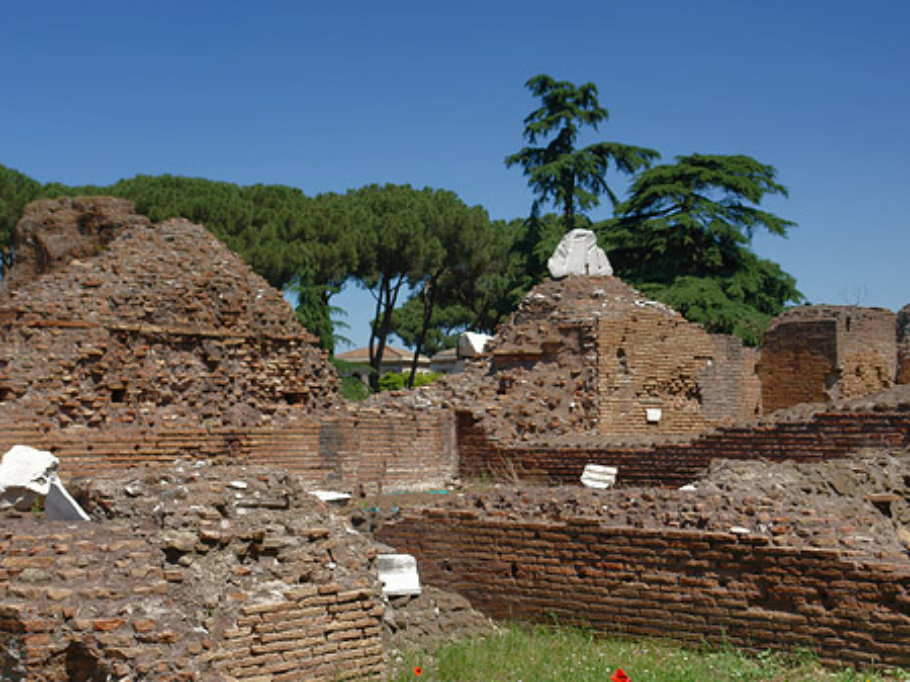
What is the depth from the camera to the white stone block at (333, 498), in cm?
913.3
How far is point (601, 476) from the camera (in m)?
10.555
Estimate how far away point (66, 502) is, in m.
5.582
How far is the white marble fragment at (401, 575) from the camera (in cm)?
630.1
